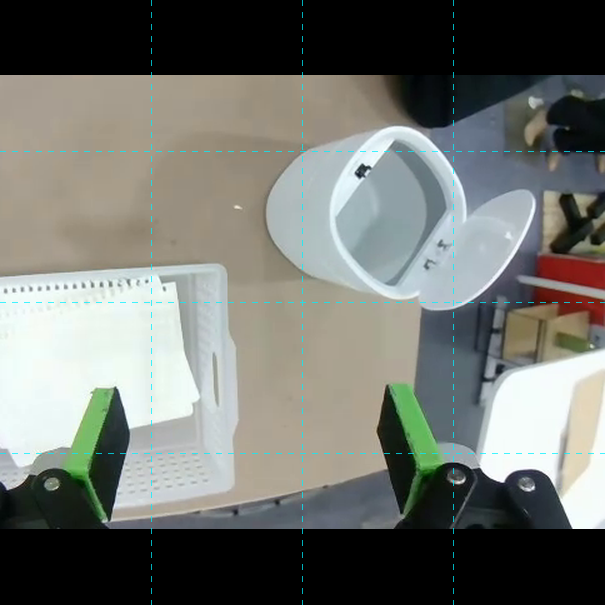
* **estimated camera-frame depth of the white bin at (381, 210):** 47.7 cm
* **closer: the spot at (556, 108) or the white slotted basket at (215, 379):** the white slotted basket at (215, 379)
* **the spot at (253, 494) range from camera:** 50.8 cm
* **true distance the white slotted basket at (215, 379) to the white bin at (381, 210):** 24.6 cm
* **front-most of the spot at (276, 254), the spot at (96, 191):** the spot at (96, 191)
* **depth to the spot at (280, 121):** 44.0 cm
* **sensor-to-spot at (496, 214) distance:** 33.3 cm
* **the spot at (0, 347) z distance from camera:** 35.8 cm
